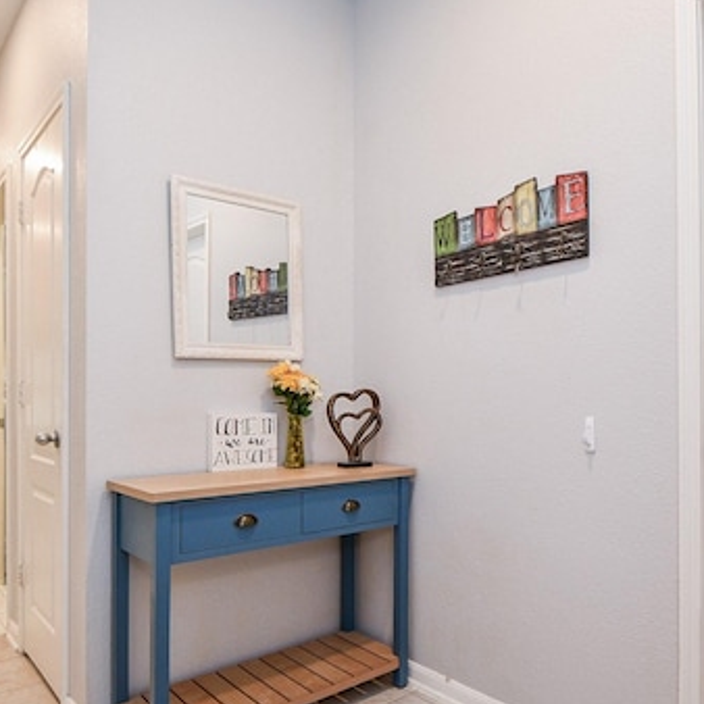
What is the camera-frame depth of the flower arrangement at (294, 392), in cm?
233.0
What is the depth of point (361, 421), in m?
2.471
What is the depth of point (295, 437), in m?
2.352
